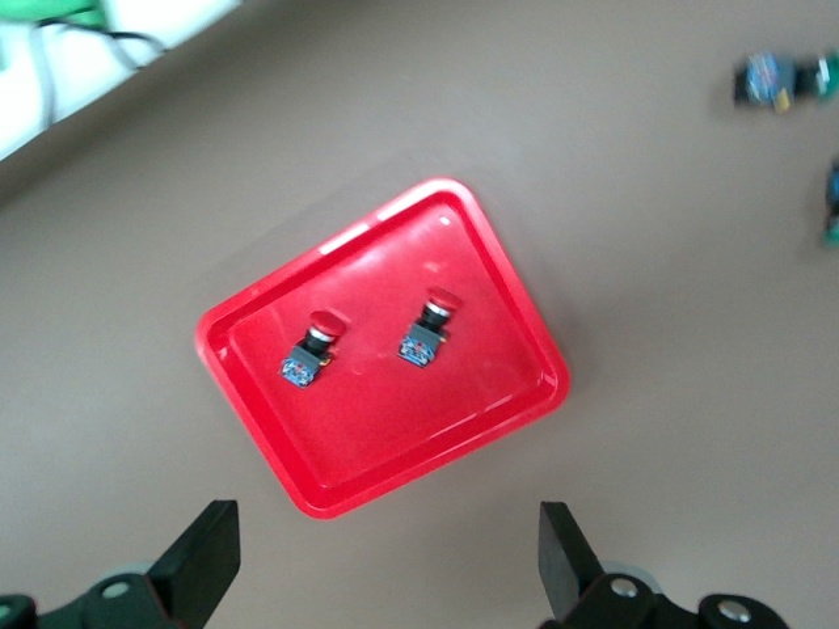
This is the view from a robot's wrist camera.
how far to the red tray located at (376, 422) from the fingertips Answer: That's about 405 millimeters.
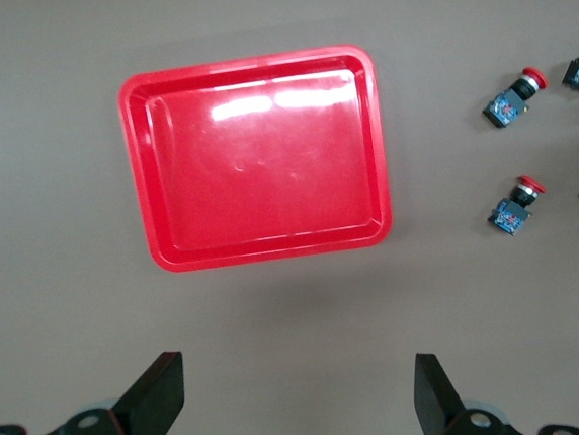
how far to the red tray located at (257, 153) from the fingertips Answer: That's about 408 millimeters.
